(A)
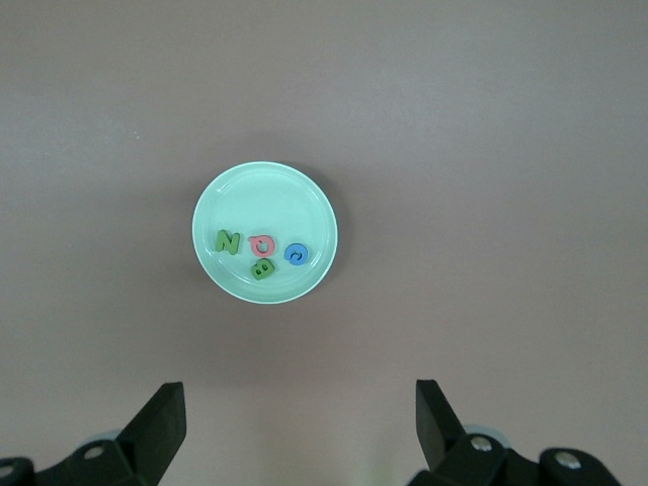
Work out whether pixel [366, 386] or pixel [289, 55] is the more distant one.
pixel [366, 386]
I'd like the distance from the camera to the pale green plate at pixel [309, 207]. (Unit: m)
0.541
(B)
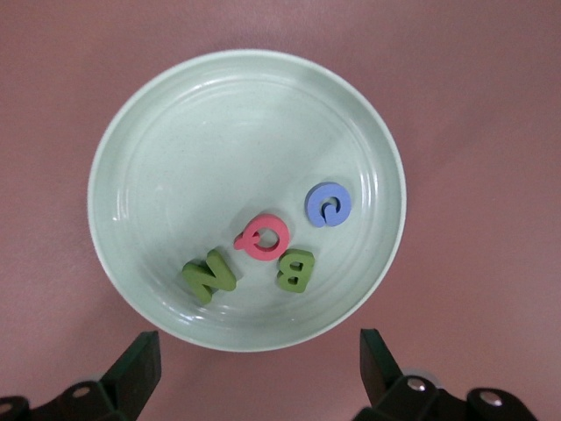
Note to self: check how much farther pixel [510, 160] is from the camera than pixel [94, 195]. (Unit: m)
0.049
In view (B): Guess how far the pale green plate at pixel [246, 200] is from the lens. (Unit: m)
0.232
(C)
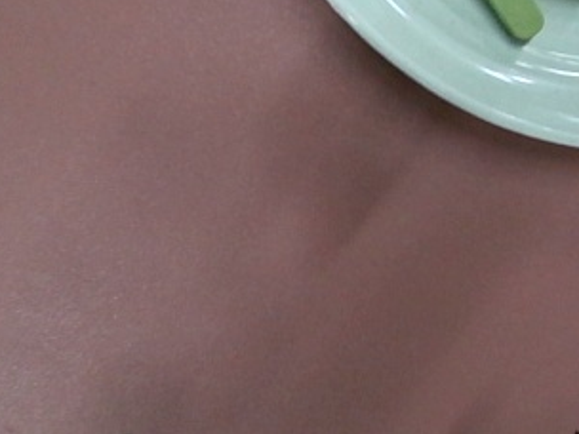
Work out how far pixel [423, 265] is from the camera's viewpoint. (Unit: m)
0.211
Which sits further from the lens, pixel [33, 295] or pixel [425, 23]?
pixel [33, 295]
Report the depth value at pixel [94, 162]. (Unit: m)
0.214
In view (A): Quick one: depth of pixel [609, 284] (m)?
0.552
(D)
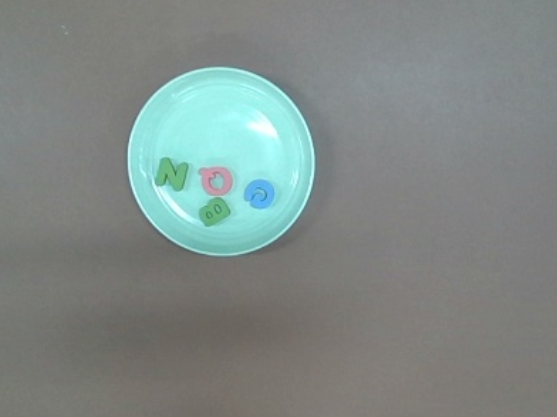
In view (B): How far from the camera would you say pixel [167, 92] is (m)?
0.192
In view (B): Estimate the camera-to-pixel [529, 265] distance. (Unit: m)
0.277
